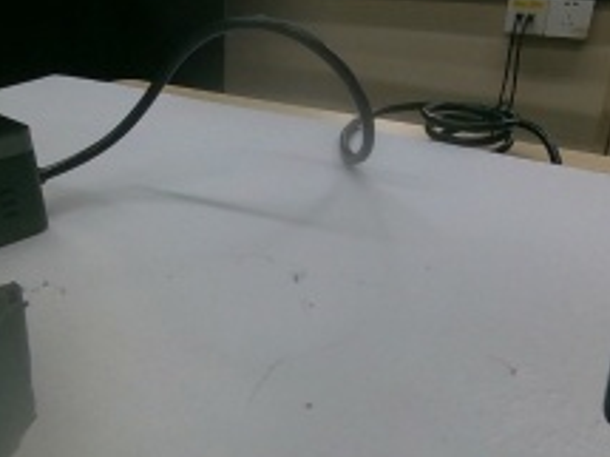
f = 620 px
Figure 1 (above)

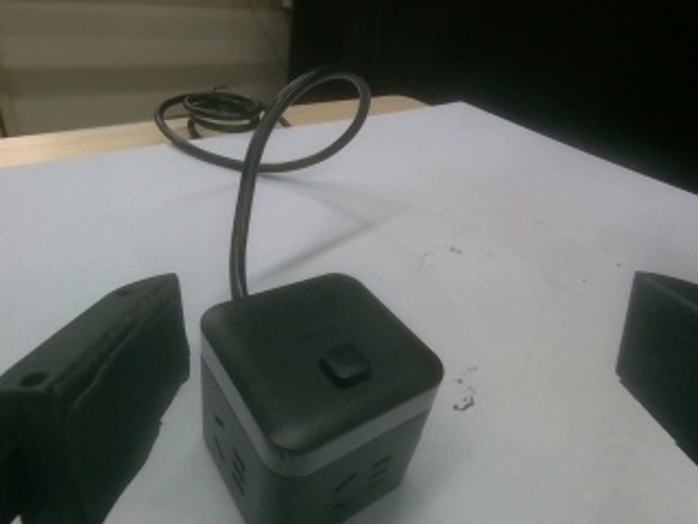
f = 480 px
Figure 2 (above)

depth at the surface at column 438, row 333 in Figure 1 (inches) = 9.7
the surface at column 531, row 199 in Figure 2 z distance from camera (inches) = 15.9
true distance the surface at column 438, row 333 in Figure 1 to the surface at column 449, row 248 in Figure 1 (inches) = 3.0
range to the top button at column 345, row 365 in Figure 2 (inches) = 5.3
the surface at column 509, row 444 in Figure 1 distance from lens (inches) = 7.6
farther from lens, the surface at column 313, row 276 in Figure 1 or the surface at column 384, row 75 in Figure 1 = surface at column 384, row 75 in Figure 1
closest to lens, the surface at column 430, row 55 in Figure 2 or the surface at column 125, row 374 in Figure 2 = surface at column 125, row 374 in Figure 2
